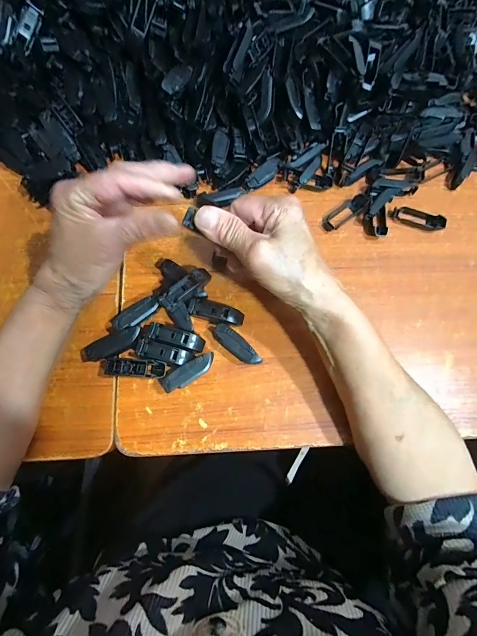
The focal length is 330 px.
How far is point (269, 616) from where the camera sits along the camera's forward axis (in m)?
0.225

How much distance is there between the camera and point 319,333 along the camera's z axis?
27.3 centimetres

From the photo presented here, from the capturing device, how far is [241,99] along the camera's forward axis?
1.131 ft

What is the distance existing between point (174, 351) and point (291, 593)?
0.692 ft

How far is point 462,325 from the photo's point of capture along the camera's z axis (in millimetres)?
347

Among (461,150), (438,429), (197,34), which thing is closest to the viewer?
(438,429)

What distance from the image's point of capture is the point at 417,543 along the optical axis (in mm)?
251

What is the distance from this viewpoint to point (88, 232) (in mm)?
249

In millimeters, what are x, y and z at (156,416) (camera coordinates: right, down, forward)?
(-77, 93, 308)

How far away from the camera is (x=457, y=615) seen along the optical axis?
198 millimetres

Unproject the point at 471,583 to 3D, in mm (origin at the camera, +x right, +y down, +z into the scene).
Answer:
(148, 168, 208)

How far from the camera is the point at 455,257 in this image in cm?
36.4

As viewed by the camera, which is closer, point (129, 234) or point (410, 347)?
point (129, 234)

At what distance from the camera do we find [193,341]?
31.8 centimetres

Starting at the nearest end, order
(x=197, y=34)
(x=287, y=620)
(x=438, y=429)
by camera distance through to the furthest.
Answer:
(x=287, y=620) < (x=438, y=429) < (x=197, y=34)

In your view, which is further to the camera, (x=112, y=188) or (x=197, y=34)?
(x=197, y=34)

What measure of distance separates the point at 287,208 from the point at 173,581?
0.290 m

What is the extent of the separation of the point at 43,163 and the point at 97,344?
0.203 meters

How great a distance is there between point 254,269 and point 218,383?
5.08 inches

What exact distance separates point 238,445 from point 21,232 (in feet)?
1.044

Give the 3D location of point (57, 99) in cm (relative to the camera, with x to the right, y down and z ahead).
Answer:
(-18.6, -22.5, 33.7)

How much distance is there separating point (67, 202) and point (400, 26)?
410mm

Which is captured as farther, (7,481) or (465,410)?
(465,410)
